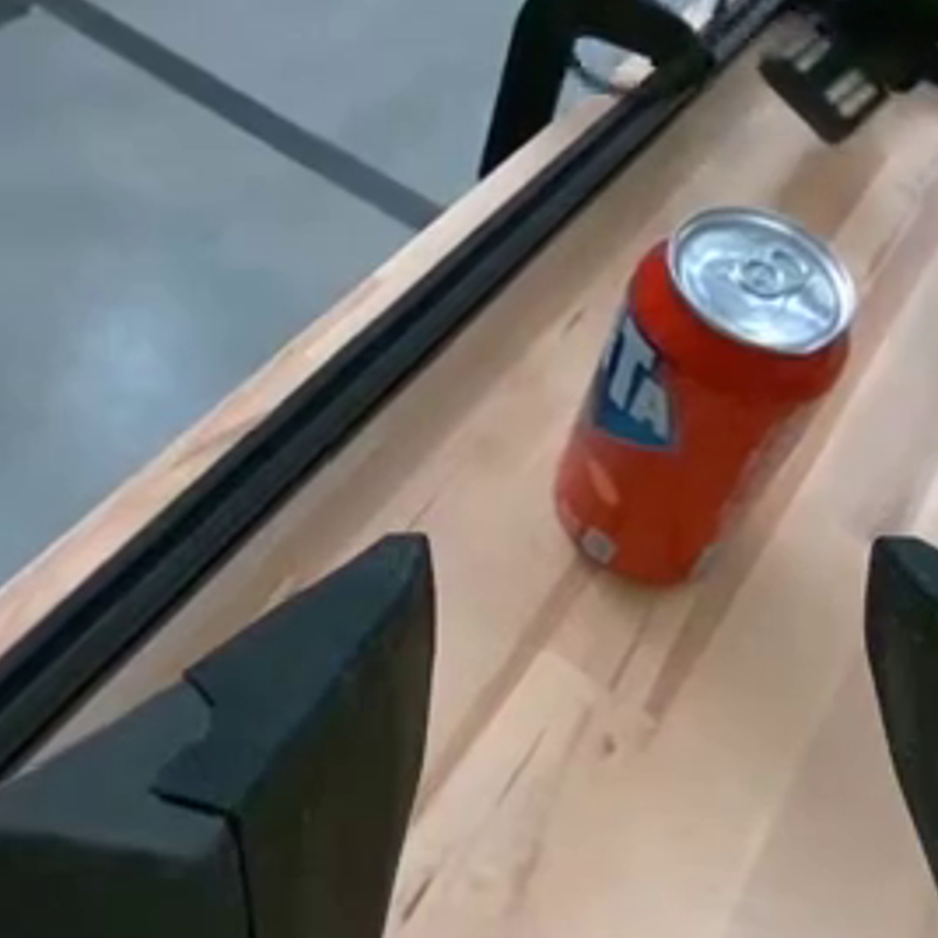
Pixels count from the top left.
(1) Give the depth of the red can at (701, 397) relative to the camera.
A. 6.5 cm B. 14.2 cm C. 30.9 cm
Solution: C.
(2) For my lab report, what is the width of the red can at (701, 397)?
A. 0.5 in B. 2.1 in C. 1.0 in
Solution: B.
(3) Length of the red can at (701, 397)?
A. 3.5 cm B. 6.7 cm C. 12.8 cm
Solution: C.
